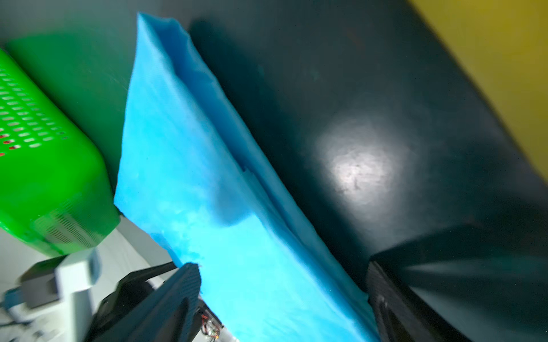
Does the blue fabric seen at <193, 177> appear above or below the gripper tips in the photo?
Above
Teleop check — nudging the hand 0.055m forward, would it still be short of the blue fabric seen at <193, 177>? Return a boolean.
False
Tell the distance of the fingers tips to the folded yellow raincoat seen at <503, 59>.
About 10.1cm
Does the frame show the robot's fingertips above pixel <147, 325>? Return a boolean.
True
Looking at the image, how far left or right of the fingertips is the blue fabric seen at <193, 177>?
4.7cm left
